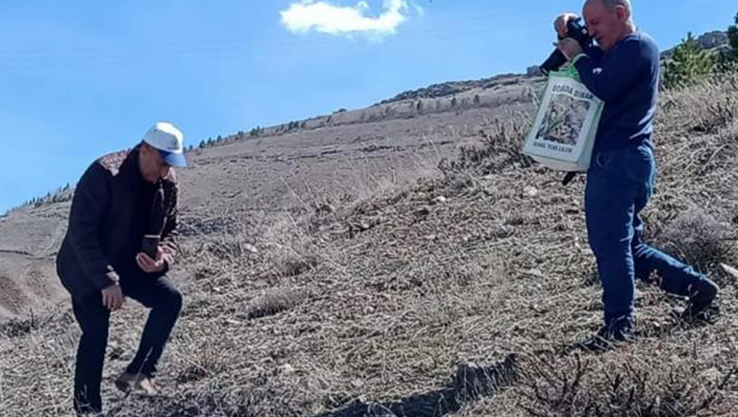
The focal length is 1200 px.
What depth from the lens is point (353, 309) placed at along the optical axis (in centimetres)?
848

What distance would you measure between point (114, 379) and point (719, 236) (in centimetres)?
388

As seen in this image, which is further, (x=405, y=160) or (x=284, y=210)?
(x=405, y=160)

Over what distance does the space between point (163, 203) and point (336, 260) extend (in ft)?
14.9

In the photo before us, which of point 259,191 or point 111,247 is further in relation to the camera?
point 259,191

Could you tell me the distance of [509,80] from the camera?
48372mm

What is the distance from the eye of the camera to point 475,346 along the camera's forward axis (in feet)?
21.5

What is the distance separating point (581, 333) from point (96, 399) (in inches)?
102

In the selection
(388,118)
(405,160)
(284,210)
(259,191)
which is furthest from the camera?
(388,118)

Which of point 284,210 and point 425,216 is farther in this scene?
point 284,210

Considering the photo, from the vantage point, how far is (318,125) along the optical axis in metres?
43.6

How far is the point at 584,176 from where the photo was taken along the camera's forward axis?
36.9 ft

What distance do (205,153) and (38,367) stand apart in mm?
30467

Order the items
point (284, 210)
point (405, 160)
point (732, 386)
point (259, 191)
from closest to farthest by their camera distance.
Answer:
point (732, 386)
point (284, 210)
point (405, 160)
point (259, 191)

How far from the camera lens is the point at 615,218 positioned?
18.5 ft

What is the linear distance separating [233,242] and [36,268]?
12.2m

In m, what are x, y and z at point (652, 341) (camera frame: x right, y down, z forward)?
(1.34, 0.63, 5.67)

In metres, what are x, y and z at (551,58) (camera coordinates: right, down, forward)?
(0.91, -0.75, 5.98)

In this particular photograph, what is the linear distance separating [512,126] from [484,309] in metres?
7.33

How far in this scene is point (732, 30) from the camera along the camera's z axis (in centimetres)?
1670

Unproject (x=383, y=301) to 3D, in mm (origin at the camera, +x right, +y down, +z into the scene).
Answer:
(99, 660, 8509)

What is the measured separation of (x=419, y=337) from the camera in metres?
7.02

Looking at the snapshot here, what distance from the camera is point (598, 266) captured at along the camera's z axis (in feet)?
19.1
